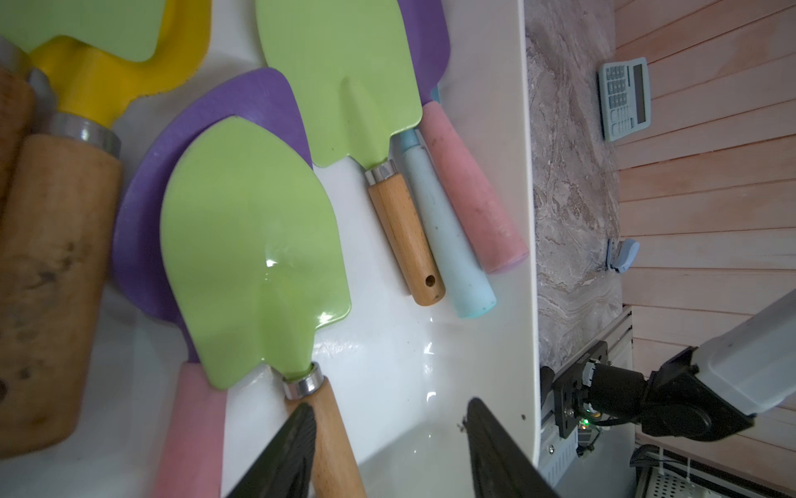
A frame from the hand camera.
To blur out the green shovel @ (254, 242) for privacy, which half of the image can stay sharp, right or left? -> Right.
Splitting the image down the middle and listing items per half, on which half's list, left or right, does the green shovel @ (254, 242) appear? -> Left.
